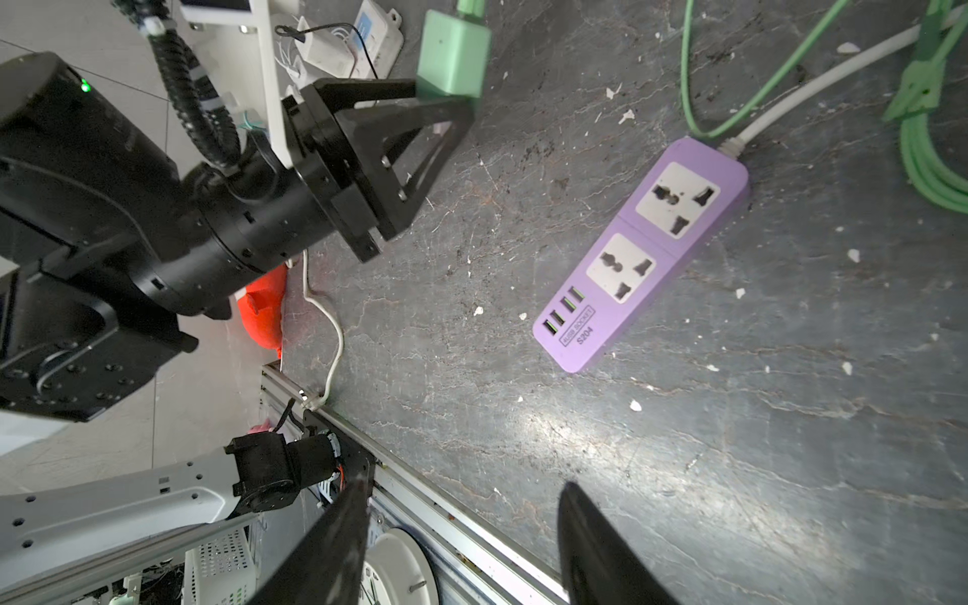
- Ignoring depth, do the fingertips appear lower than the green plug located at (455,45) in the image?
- yes
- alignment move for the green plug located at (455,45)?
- left: 0.2cm, then up: 12.1cm
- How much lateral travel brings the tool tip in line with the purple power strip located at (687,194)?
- right: 13.8cm
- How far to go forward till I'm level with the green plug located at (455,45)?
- 15.9cm
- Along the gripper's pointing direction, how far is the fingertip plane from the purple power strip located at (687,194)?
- 14.8cm
